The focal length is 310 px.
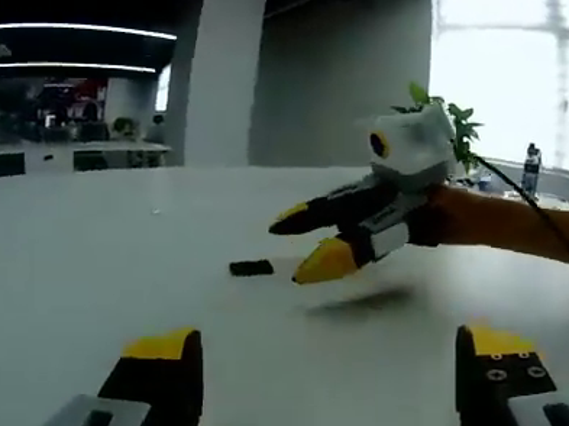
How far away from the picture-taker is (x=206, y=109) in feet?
9.632

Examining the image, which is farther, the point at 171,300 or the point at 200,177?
the point at 200,177

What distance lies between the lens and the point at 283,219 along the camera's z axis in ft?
0.973

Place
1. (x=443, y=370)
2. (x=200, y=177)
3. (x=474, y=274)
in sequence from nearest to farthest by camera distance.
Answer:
(x=443, y=370), (x=474, y=274), (x=200, y=177)

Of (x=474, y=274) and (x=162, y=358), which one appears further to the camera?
(x=474, y=274)

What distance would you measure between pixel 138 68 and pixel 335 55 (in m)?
3.391

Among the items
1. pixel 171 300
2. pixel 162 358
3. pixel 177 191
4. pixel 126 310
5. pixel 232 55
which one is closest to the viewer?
pixel 162 358

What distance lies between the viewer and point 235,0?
2.683 m

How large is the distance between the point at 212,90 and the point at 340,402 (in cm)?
317.3

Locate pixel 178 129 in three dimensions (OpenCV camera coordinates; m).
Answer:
(-1.112, -0.837, 2.973)

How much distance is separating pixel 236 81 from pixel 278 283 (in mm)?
3185

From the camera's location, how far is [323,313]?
23.0 cm

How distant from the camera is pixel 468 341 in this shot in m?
0.087

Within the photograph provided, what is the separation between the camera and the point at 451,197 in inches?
9.82

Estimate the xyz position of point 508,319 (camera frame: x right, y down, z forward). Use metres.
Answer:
(0.191, 0.099, 0.204)

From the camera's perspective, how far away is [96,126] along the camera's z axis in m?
3.082

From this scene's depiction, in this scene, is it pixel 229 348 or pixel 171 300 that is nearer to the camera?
pixel 229 348

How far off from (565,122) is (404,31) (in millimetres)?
1613

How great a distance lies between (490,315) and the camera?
8.48 inches

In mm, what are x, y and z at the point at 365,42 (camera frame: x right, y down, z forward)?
(745, -1618, 2530)

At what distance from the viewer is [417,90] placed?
3.318ft

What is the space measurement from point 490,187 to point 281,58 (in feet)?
9.497

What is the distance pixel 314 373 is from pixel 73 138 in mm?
3869
